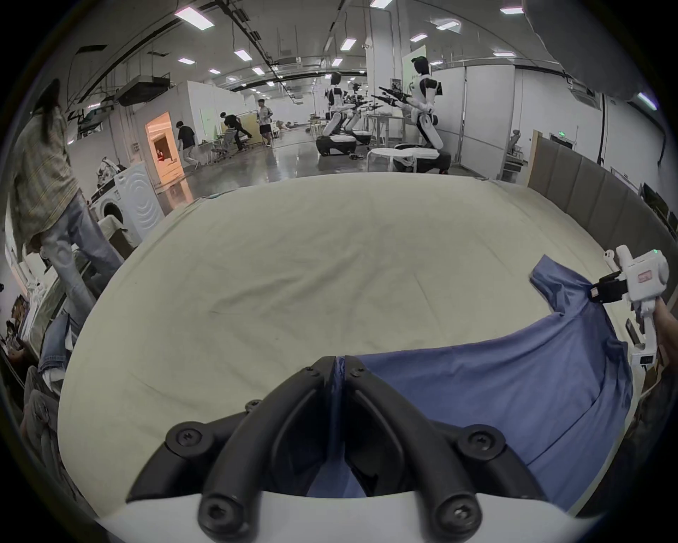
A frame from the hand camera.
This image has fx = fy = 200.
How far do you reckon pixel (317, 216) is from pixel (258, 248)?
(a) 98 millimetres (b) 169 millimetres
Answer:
b
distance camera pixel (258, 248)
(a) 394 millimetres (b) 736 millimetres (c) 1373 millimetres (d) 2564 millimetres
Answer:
a
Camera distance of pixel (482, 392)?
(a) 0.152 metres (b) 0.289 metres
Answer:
a
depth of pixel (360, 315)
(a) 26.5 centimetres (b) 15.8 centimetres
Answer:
a
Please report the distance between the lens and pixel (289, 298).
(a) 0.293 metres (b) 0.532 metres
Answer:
a
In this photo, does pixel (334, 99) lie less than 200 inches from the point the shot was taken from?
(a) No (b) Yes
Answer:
b
